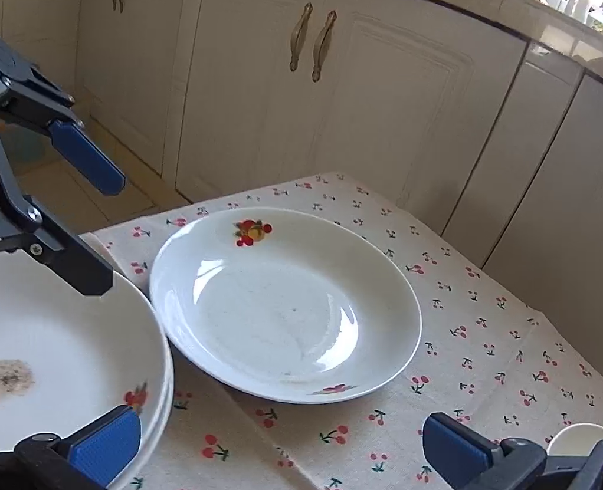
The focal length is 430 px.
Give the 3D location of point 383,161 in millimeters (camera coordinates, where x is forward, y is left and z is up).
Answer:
(740, -140, 145)

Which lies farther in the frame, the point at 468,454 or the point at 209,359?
the point at 209,359

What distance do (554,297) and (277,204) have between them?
44.6cm

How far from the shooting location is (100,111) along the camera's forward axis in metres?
1.445

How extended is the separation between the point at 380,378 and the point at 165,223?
22.2cm

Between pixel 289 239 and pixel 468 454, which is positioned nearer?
pixel 468 454

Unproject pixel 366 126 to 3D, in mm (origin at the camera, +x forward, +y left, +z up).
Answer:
(740, -112, 207)

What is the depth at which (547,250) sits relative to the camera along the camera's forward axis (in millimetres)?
574

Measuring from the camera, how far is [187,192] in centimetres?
119.3

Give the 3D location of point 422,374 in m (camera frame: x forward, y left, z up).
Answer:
(0.289, -0.085, -0.088)

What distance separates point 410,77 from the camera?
0.653 metres

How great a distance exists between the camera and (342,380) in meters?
0.259

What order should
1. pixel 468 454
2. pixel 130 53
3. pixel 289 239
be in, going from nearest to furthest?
1. pixel 468 454
2. pixel 289 239
3. pixel 130 53

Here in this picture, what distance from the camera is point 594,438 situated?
0.209 meters

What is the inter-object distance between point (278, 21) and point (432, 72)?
0.345 meters

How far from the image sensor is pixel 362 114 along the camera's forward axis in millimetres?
739

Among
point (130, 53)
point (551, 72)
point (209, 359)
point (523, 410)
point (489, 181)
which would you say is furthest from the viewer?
point (130, 53)

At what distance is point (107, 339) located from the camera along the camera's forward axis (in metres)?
0.228

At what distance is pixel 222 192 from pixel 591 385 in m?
0.925

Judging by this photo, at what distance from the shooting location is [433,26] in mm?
596

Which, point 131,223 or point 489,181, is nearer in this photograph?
point 131,223

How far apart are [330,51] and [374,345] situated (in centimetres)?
61.7

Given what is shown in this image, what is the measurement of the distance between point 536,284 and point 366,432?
18.91 inches
